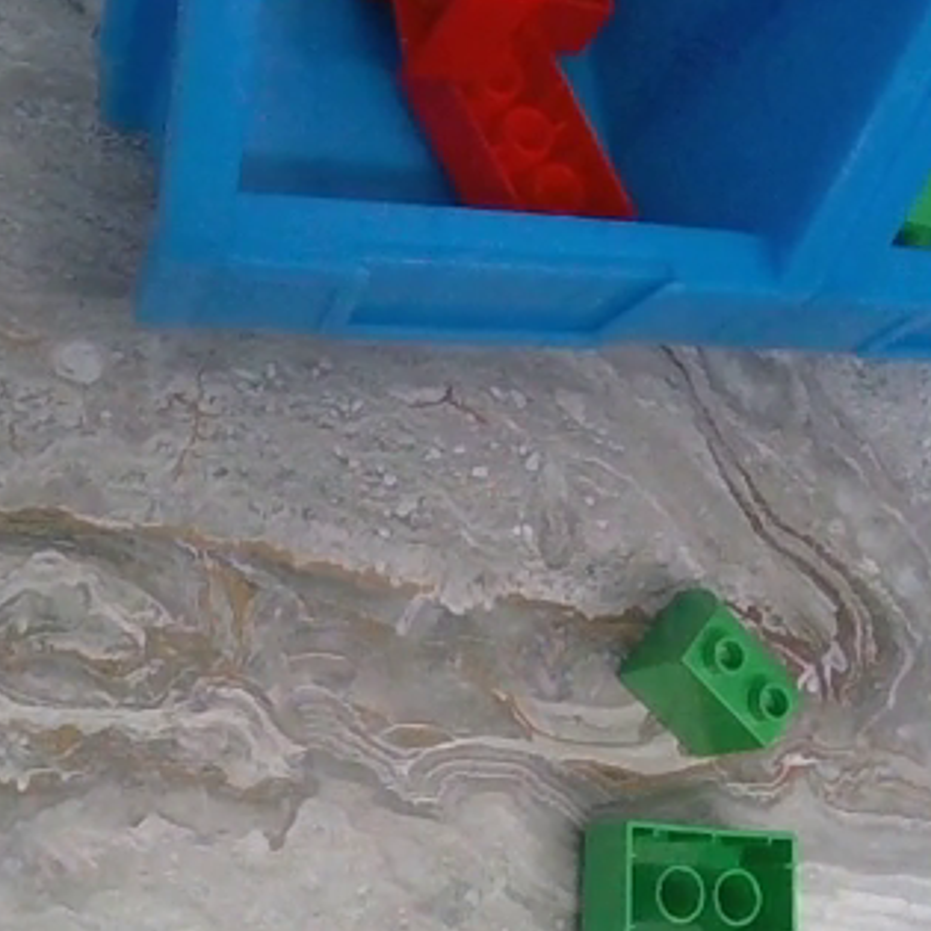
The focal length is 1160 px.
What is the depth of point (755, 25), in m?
0.261
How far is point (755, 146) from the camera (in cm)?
26.5
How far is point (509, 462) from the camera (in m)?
0.295
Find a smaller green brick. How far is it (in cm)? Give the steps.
Pixel: (701, 672)
Edges: (654, 622), (770, 744)
Apparent size = √((770 - 654)² + (744 - 622)²) = 168 px
Actual size ≈ 4.2 cm
Distance = focal length × actual size / apparent size = 1160 × 4.2 / 168 = 29.0 cm
